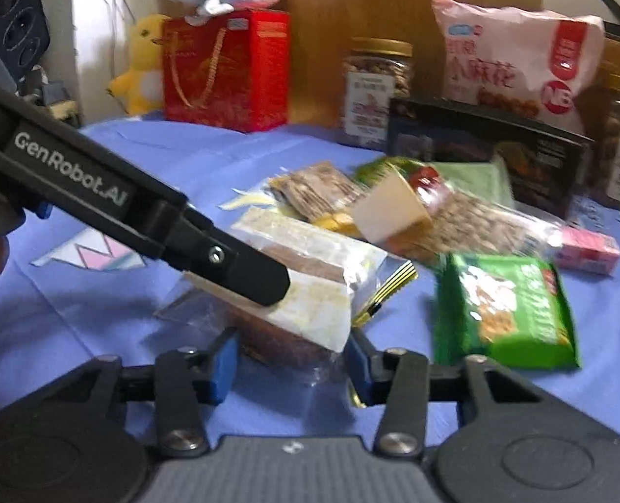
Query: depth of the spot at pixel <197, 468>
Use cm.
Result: 5.0 centimetres
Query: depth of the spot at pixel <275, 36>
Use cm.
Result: 48.9 centimetres
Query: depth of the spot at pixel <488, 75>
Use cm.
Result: 37.3 centimetres
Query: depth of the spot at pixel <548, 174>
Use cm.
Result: 24.0 centimetres
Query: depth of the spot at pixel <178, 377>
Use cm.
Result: 7.6 centimetres
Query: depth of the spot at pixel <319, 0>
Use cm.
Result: 48.8 centimetres
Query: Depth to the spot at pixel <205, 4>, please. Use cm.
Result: 40.6 centimetres
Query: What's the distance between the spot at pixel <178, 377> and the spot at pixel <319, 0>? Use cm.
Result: 60.1 centimetres
